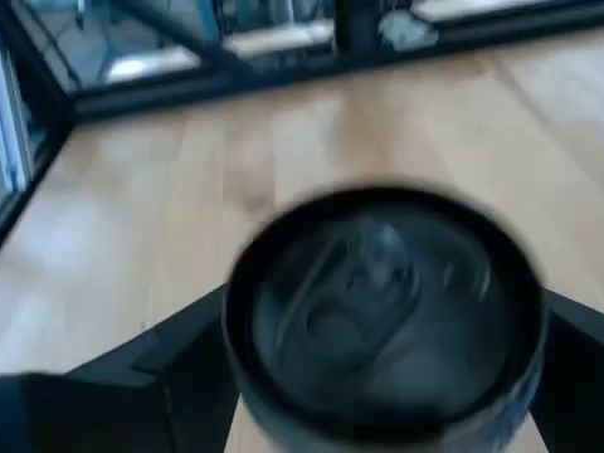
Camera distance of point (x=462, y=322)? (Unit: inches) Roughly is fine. 3
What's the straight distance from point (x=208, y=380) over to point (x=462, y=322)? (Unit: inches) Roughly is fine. 2
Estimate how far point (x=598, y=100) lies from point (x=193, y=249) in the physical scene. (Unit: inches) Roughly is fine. 15
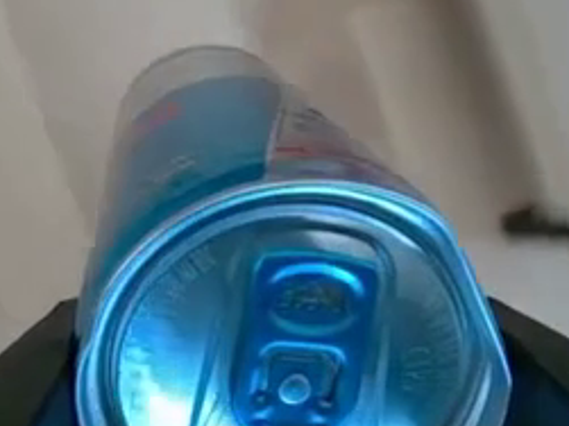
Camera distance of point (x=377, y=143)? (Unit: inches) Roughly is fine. 13
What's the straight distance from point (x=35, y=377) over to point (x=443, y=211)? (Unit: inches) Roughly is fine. 11
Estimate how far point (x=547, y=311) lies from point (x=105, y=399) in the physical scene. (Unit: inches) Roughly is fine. 12
